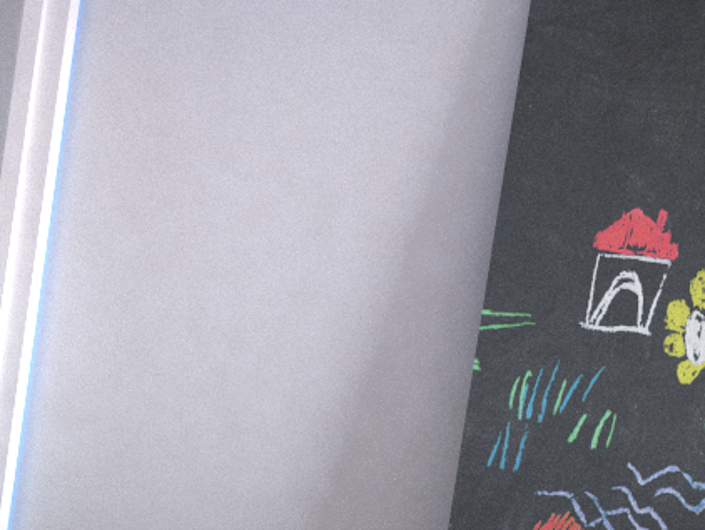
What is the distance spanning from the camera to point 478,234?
151 inches

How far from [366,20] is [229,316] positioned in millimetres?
870

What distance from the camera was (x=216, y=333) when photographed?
401 cm

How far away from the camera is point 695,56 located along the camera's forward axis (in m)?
3.64

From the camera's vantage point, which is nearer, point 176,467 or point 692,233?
point 692,233

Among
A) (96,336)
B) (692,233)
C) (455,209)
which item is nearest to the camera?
(692,233)

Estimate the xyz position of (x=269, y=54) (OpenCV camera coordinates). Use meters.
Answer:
(-0.23, -0.57, 4.02)

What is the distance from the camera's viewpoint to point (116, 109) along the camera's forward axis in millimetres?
4147

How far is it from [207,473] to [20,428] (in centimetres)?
57

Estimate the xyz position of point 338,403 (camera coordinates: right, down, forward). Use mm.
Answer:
(-39, 365, 3901)

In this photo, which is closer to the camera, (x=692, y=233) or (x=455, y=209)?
(x=692, y=233)

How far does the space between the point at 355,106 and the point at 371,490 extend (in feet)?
3.32

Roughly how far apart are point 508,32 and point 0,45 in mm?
1421

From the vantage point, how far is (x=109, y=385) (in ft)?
13.4

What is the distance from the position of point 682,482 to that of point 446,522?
24.6 inches

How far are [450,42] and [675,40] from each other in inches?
22.4

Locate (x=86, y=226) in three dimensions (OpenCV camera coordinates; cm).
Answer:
(-76, -11, 415)

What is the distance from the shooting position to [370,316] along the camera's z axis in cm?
389

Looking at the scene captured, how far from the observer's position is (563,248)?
3643 mm

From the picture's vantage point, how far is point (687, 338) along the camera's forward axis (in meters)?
3.53

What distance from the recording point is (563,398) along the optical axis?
3583 millimetres

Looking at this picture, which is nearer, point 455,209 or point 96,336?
point 455,209

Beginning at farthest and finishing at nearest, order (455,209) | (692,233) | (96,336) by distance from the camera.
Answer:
1. (96,336)
2. (455,209)
3. (692,233)
